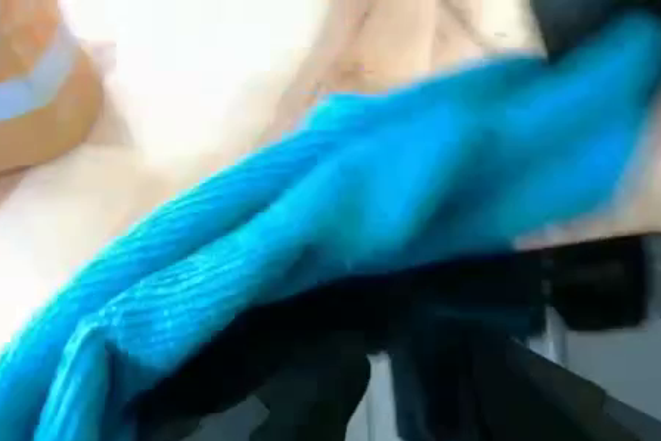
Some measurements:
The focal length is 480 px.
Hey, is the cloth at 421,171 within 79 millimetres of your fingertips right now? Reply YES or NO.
YES
